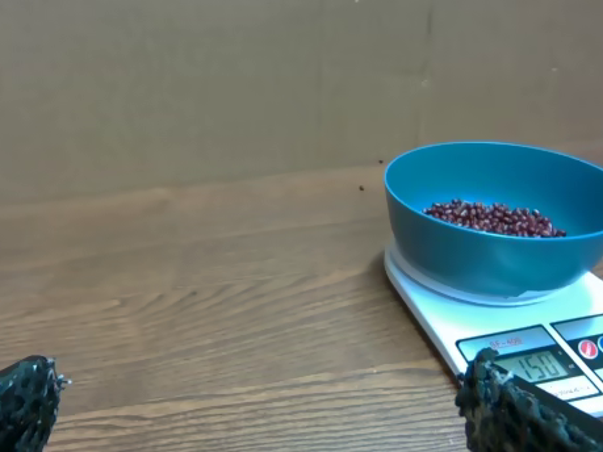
- what is distance of the point at (294, 259) to the camera
Answer in m. A rough figure will do. Answer in a sentence.
- The distance between the camera and the point at (294, 259) comes out to 0.43 m.
- what is distance of the point at (246, 302) to the camera
Answer in m. A rough figure will do. Answer in a sentence.
- The distance between the camera and the point at (246, 302) comes out to 0.37 m.
- what is distance of the bowl at (513, 222) to the camera
Answer in m. A rough figure will do. Answer in a sentence.
- The distance between the camera and the bowl at (513, 222) comes out to 0.38 m.
- what is distance of the point at (382, 323) to the camera
Answer in m. A rough figure will do. Answer in a sentence.
- The distance between the camera and the point at (382, 323) comes out to 0.35 m.
- what is distance of the point at (570, 185) to the camera
Answer in m. A rough figure will do. Answer in a sentence.
- The distance between the camera and the point at (570, 185) comes out to 0.37 m.
- what is distance of the point at (319, 309) to the camera
Answer in m. A rough figure will do. Answer in a sentence.
- The distance between the camera and the point at (319, 309) comes out to 0.37 m.
